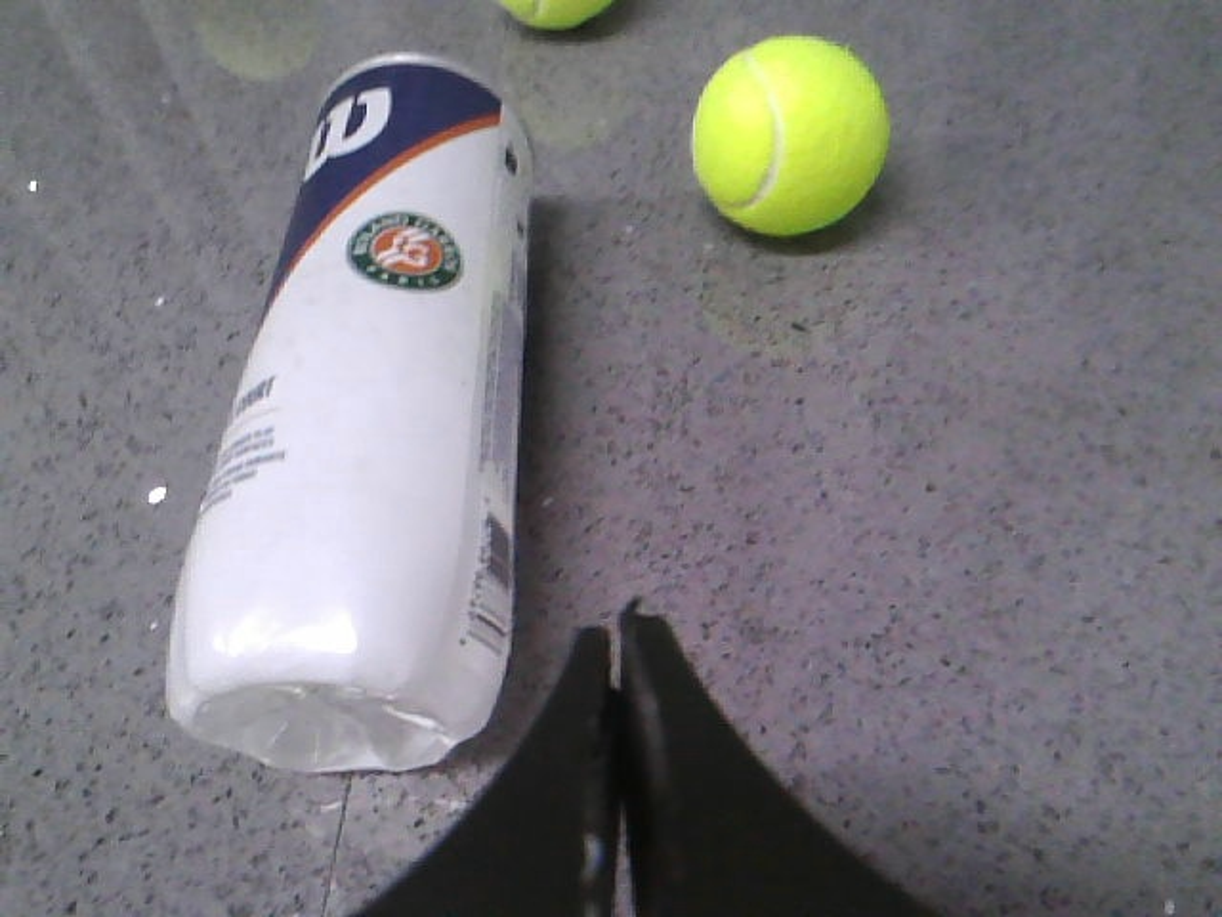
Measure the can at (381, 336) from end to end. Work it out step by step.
Physical size ≈ 19.4 cm
Opposite edges: (321, 771), (420, 56)
Apparent size = √((420 − 321)² + (771 − 56)²) = 722 px
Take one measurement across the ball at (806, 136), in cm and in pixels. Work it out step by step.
Physical size ≈ 6.4 cm
Opposite edges: (692, 136), (888, 136)
Apparent size = 888 − 692 = 196 px
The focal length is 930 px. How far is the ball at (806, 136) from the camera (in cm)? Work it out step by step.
Distance from the camera = focal length × physical size ÷ apparent size = 930 × 6.4 ÷ 196 = 30.4 cm
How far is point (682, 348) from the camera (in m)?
0.298
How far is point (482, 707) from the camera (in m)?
0.195
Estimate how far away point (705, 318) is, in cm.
30.6
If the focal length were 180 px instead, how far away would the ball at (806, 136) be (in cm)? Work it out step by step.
Distance from the camera = focal length × physical size ÷ apparent size = 180 × 6.4 ÷ 196 = 5.9 cm
